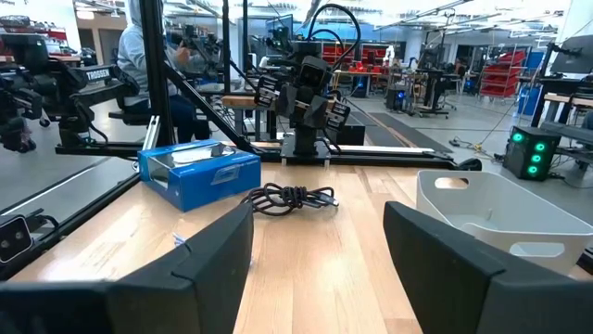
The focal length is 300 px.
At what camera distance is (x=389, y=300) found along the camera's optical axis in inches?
12.93

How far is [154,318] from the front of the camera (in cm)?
4.1

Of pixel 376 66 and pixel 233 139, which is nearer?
pixel 233 139

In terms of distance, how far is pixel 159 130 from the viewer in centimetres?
73.3

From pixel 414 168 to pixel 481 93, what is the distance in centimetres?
502.5

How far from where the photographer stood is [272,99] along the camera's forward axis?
591 mm

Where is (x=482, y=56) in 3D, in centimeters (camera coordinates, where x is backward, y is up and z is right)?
(-463.2, 173.4, 289.5)

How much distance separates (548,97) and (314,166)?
3.872 m

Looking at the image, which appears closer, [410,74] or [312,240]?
[312,240]

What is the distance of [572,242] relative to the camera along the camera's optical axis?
327 millimetres

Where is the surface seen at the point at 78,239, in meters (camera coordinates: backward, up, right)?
(-0.418, -0.101, -0.306)

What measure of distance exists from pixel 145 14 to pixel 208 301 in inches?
29.45

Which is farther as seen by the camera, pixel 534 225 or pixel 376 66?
pixel 376 66

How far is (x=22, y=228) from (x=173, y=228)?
17.5 centimetres

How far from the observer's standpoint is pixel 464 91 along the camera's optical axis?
498.6 centimetres

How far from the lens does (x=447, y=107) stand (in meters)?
5.194

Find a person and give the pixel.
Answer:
(134, 57)

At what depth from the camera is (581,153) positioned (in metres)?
3.032
